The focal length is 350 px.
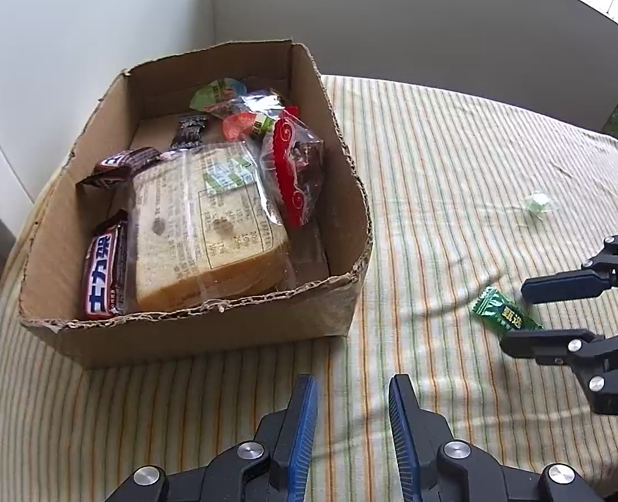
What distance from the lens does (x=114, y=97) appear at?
0.237 metres

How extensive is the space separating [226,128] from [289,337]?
15.1 centimetres

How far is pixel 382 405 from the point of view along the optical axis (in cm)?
15.3

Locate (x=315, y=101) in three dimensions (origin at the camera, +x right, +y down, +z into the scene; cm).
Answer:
(0.2, -10.5, 22.8)

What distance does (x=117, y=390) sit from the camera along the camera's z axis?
155 millimetres

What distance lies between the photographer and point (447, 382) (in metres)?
0.159

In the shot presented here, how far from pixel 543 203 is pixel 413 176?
0.118 metres

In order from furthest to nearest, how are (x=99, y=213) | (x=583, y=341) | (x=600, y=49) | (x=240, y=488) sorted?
(x=600, y=49), (x=99, y=213), (x=583, y=341), (x=240, y=488)

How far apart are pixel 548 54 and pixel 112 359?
980 mm

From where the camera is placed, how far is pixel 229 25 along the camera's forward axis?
63.2 centimetres

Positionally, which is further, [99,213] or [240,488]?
[99,213]

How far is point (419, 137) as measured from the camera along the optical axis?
0.290 m

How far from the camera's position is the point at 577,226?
0.790ft

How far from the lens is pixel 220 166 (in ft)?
0.650

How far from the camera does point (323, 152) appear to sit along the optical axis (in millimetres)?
186

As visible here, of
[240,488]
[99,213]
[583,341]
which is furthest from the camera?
[99,213]

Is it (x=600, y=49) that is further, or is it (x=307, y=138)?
(x=600, y=49)

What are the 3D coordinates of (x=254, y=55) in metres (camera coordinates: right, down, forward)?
(-0.053, -0.178, 0.277)

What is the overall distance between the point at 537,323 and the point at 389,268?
104 millimetres

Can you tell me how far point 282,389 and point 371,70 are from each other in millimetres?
758

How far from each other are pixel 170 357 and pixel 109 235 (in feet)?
0.265

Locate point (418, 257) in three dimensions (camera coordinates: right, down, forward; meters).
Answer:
(0.068, 0.003, 0.210)
